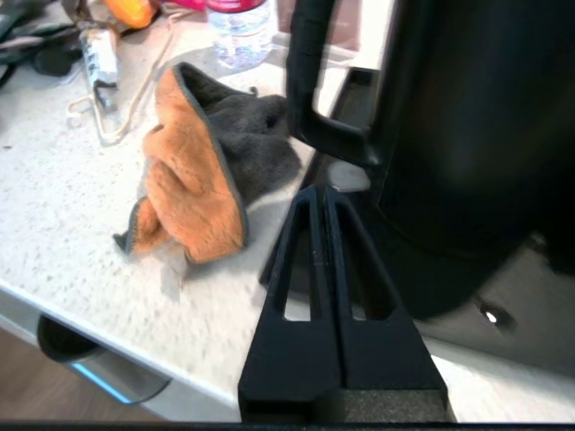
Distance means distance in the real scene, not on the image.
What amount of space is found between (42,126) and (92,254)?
0.192m

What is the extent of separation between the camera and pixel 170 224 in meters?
0.245

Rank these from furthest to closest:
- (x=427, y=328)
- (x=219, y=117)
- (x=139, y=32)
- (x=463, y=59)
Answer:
(x=139, y=32) → (x=219, y=117) → (x=427, y=328) → (x=463, y=59)

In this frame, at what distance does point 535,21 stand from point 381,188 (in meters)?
0.133

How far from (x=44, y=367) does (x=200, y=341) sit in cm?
107.8

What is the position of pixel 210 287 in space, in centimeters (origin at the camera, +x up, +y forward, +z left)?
(-4.7, 25.6, 5.0)

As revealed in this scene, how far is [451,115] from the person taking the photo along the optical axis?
0.200 meters

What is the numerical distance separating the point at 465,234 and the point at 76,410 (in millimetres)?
1099

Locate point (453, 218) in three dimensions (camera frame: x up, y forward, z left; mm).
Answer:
(-2, 245, -105)

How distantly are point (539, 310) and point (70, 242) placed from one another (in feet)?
1.054

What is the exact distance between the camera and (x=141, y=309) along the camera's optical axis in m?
0.250

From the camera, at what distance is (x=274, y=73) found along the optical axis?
1.359ft

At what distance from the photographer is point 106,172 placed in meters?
0.342

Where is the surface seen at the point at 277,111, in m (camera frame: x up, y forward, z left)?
(0.087, 0.331, 0.007)

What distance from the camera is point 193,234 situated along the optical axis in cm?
24.2

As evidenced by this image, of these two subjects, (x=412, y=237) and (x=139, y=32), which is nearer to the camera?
(x=412, y=237)

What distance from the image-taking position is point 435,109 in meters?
0.204

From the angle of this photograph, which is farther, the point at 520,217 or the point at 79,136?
the point at 79,136

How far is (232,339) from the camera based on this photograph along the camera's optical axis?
235 millimetres

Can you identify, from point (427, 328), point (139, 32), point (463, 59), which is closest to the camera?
point (463, 59)

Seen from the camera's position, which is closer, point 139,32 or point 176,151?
point 176,151

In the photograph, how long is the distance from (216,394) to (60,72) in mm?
398

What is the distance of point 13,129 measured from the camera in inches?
15.44
